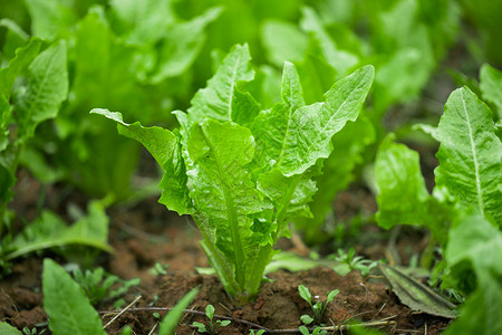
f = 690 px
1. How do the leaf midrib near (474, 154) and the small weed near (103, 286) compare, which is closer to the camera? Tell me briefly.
The nearer one is the leaf midrib.
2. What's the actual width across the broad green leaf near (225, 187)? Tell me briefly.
The broad green leaf near (225, 187): about 50 mm.
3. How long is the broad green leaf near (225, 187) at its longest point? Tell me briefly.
It measures roughly 133 mm.
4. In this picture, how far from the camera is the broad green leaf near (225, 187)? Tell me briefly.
Close to 553 mm.
